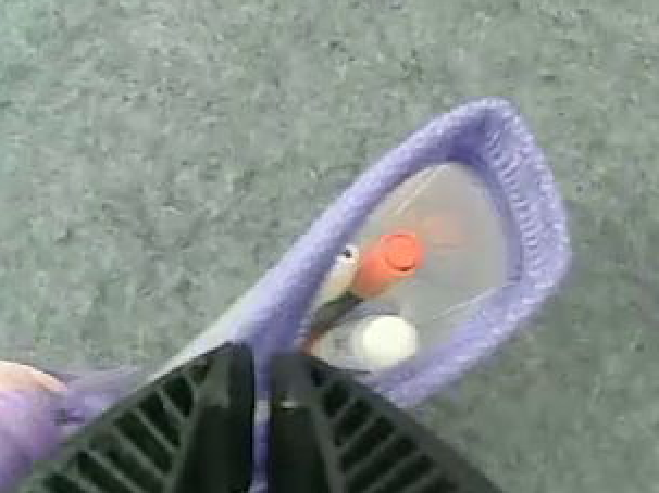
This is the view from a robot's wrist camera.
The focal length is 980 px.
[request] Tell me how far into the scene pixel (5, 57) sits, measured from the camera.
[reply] The distance from the camera to pixel (5, 57) comes out to 370 millimeters.
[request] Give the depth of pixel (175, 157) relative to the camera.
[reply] Along the camera's viewing axis, pixel (175, 157) is 356 millimeters out.
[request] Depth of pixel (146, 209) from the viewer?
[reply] From the viewpoint of this photo, pixel (146, 209) is 351 millimeters away.
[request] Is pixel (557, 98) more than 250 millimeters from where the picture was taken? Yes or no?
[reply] yes
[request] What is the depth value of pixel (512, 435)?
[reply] The camera depth at pixel (512, 435) is 323 millimeters.
